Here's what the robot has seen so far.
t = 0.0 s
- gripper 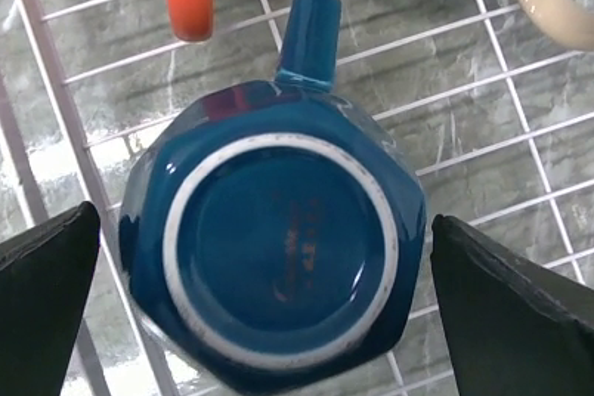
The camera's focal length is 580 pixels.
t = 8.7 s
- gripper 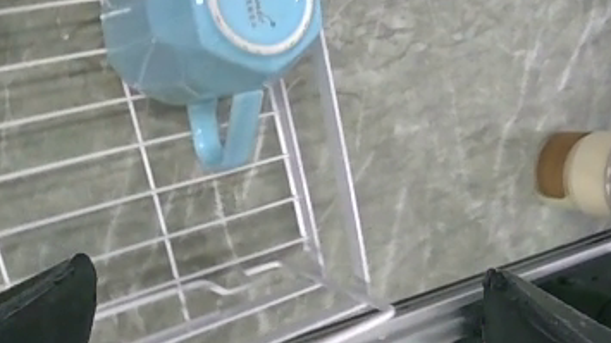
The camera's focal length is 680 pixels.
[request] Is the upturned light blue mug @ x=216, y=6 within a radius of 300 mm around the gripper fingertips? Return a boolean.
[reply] true
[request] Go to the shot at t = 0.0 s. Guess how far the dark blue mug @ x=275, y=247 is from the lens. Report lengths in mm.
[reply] 114 mm
